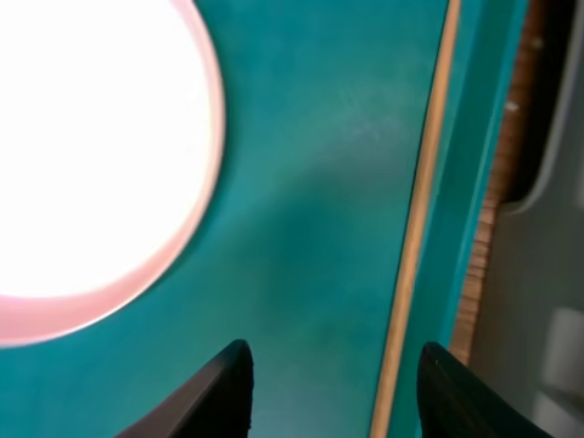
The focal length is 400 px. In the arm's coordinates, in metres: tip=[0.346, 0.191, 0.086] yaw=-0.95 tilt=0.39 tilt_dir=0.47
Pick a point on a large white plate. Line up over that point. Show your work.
Large white plate: at (86, 116)
Spot straight below the gripper: (322, 282)
Offset right in the picture ≈ -0.106 m
Offset up in the picture ≈ 0.074 m
Picture right, in the arm's axes = (cos(yaw), sin(yaw)) = (cos(-0.95), sin(-0.95)) = (0.582, -0.813)
Picture up, in the arm's axes = (-sin(yaw), cos(yaw)) = (0.813, 0.582)
Move = offset right × picture right + offset up × picture up = -0.106 × (0.582, -0.813) + 0.074 × (0.813, 0.582) = (-0.002, 0.129) m
Target = tip + move = (0.346, 0.191) + (-0.002, 0.129) = (0.344, 0.320) m
Length of the move = √((-0.002)² + 0.129²) = 0.129 m
Lined up already (within 0.02 m)? 0.129 ≥ 0.02, so no
